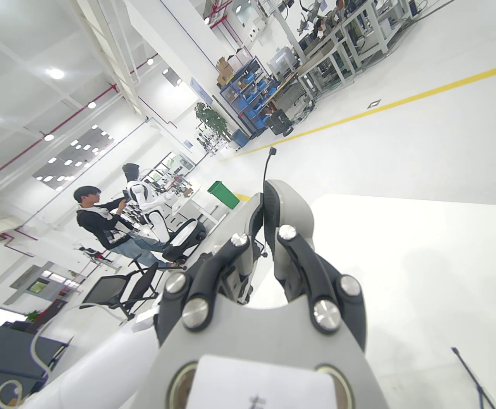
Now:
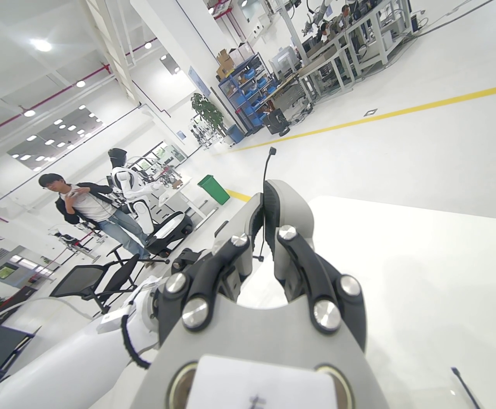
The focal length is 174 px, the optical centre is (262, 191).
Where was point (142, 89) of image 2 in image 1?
[148, 104]
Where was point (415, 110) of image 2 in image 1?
[420, 97]
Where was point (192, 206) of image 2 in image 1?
[204, 212]
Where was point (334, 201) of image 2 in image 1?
[339, 198]
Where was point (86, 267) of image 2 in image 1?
[111, 278]
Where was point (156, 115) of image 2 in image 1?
[163, 128]
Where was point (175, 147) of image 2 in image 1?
[183, 156]
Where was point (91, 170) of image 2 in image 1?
[107, 185]
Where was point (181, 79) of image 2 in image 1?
[184, 90]
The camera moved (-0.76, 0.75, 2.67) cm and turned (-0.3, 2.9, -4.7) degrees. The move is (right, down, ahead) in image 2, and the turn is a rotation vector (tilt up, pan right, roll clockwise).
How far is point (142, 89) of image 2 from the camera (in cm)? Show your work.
In image 1: (148, 104)
Lens distortion: small
Corrected for the turn = (148, 104) rotated by (0.3, -2.9, 4.7) degrees = (143, 90)
Parallax in x = 143 - 142 = 1 px, too small to triangulate
Depth by eye ≈ 601.1 cm
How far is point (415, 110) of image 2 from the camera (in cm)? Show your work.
In image 1: (420, 97)
Lens distortion: small
Corrected for the turn = (420, 97) rotated by (0.3, -2.9, 4.7) degrees = (412, 112)
Parallax in x = 412 - 415 = -3 px, too small to triangulate
Depth by eye ≈ 165.4 cm
